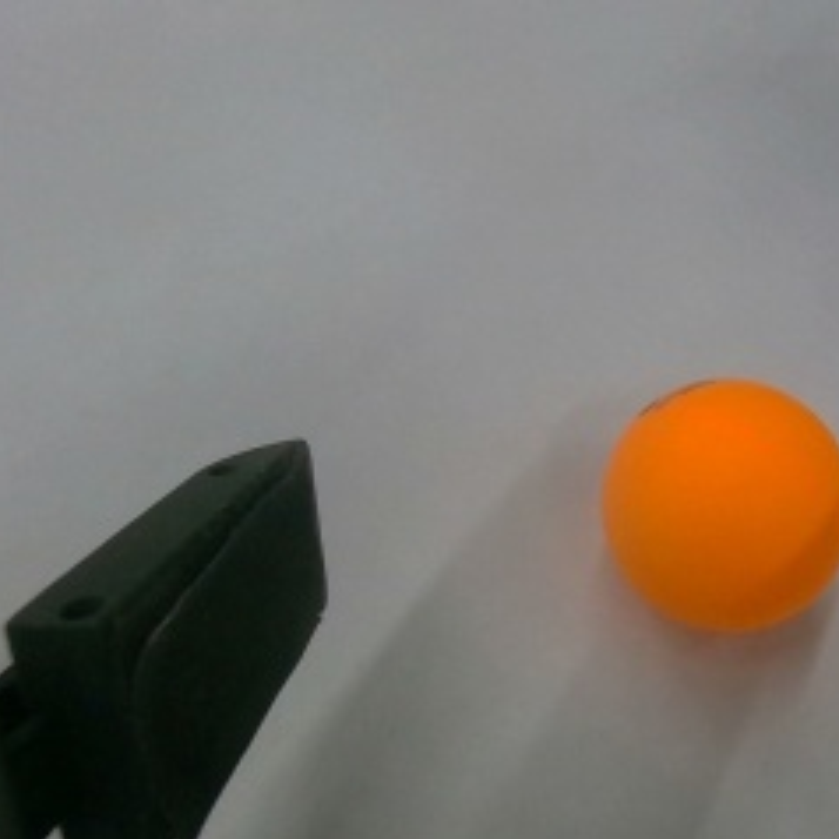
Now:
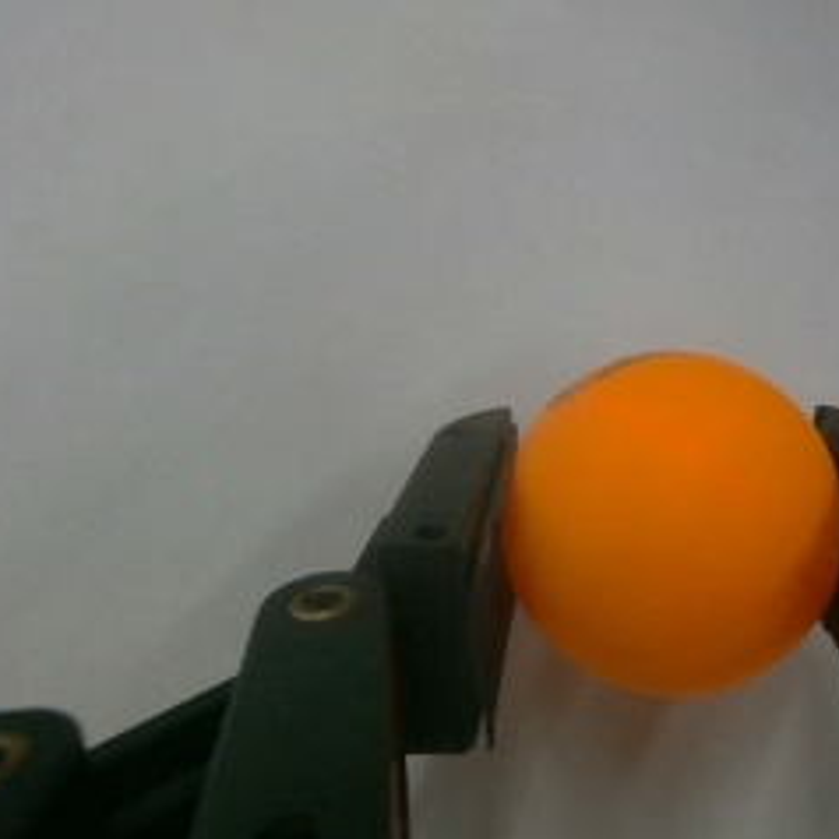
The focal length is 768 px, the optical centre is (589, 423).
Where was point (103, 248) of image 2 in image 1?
[244, 279]
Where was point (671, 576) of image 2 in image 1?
[707, 503]
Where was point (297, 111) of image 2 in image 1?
[399, 183]
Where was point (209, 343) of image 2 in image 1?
[327, 353]
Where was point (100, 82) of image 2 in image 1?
[243, 158]
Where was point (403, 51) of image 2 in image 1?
[484, 141]
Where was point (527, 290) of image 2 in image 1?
[584, 325]
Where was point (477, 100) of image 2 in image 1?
[544, 180]
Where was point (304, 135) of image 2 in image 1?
[404, 202]
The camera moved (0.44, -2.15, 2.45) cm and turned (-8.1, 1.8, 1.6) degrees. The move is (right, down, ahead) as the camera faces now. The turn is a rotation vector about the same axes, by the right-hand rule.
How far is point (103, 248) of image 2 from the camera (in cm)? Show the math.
In image 1: (244, 279)
Lens distortion: small
Without the rotation = (244, 279) rotated by (8.1, -1.8, -1.6) degrees = (195, 170)
Parallax in x = 195 - 103 = 92 px
Pixels from centre = 195 - 589 = -394 px
Depth = (focal length * move right - pixels from centre * move ahead) / parallax = (768 * 0.44 - (-394) * 2.45) / 92 = (337.92 - (-965.3)) / 92 = 1303.22 / 92 = 14.2 cm
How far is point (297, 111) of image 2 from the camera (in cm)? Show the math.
In image 1: (399, 183)
Lens distortion: small
Without the rotation = (399, 183) rotated by (8.1, -1.8, -1.6) degrees = (353, 61)
Parallax in x = 353 - 297 = 56 px
Pixels from centre = 353 - 589 = -236 px
Depth = (focal length * move right - pixels from centre * move ahead) / parallax = (768 * 0.44 - (-236) * 2.45) / 56 = (337.92 - (-578.2)) / 56 = 916.12 / 56 = 16.4 cm
